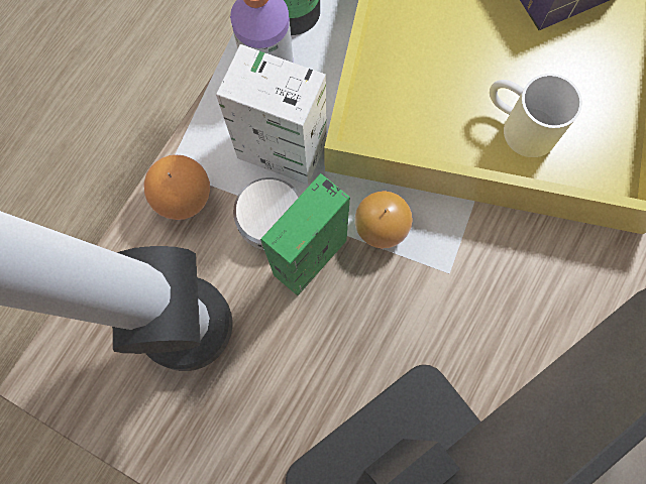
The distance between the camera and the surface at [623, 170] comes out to 34 in.
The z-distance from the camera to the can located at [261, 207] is 33 in.
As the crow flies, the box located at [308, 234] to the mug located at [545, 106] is 15 in.
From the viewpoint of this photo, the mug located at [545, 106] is 34 in away.
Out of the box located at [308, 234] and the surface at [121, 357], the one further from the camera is the surface at [121, 357].
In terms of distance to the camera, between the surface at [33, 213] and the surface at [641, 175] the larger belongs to the surface at [33, 213].
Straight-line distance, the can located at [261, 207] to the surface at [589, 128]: 17 in.
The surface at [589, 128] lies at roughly 35 in from the camera.
